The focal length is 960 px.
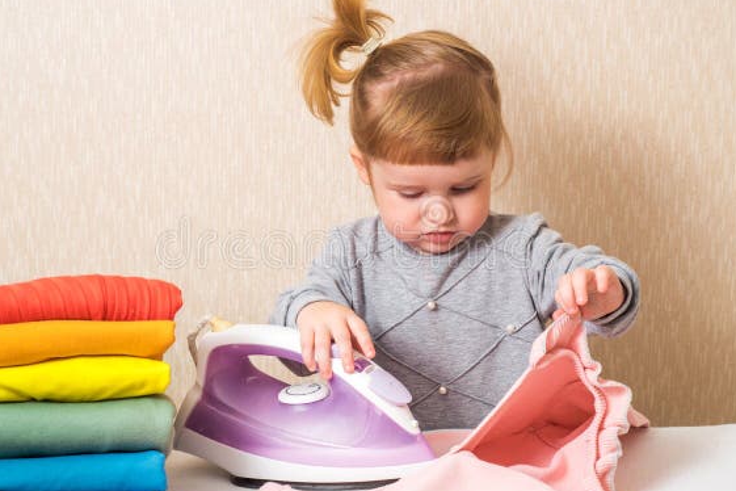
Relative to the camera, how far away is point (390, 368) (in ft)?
3.99

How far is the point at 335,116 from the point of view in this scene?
141 cm

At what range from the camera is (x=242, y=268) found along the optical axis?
1438 mm

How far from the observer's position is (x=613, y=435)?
3.03 feet

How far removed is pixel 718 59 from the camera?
148 centimetres

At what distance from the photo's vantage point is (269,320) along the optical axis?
1199 millimetres

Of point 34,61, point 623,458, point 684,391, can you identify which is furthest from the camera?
point 684,391

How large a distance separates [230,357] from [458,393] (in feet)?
1.02

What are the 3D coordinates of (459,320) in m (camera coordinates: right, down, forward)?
(0.12, 0.09, 1.21)

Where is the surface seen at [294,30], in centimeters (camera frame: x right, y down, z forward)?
(-11, -31, 137)

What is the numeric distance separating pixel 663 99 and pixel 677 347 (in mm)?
398

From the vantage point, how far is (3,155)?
134 cm

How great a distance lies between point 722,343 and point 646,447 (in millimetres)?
548

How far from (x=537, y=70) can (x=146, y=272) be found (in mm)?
657

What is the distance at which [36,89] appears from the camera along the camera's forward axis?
1.33 metres

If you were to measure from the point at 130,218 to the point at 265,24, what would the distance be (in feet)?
1.12

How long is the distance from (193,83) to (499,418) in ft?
2.23

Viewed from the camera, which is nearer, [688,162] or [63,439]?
[63,439]

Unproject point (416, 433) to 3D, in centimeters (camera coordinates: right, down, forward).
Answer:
(5, 19, 98)

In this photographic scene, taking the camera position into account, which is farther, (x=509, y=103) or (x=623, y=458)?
(x=509, y=103)

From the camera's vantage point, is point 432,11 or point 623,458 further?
point 432,11

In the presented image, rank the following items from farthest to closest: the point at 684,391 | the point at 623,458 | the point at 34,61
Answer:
the point at 684,391 > the point at 34,61 > the point at 623,458

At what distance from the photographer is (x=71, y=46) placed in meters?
1.33
